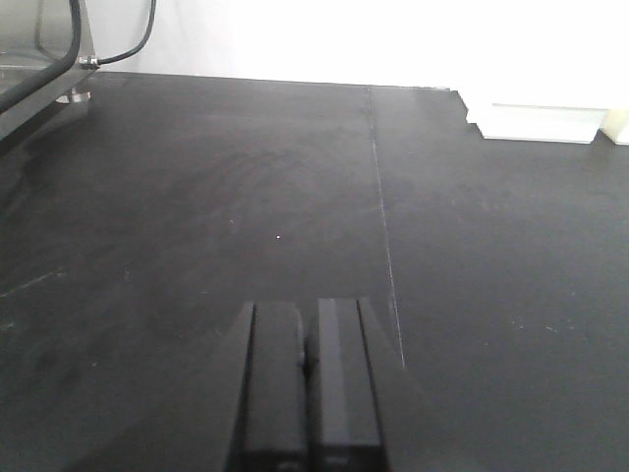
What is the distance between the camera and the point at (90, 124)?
608 mm
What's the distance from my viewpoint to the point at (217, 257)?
388 mm
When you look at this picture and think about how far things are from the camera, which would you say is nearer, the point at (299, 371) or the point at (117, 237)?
the point at (299, 371)
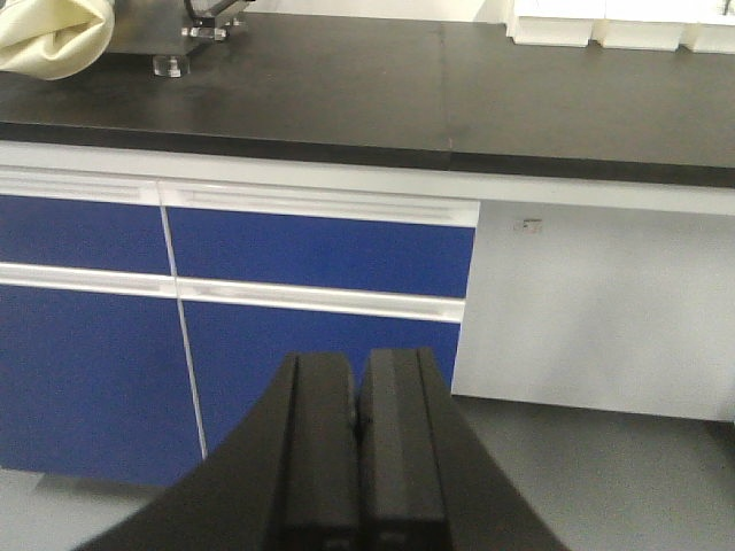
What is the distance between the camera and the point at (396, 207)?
675 mm
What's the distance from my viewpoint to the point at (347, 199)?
675 mm
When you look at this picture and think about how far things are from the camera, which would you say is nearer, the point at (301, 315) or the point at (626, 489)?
the point at (301, 315)
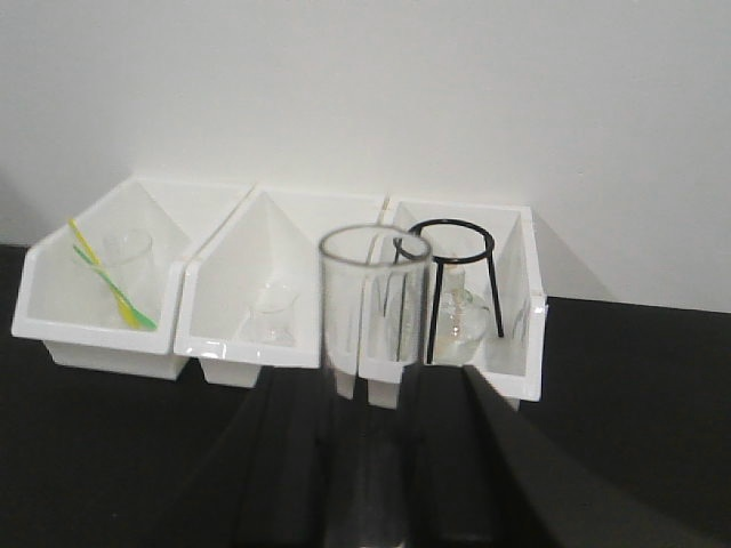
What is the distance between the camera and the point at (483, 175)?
611 mm
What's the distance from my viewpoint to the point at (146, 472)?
452 mm
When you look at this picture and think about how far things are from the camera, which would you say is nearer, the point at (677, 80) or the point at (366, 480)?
the point at (366, 480)
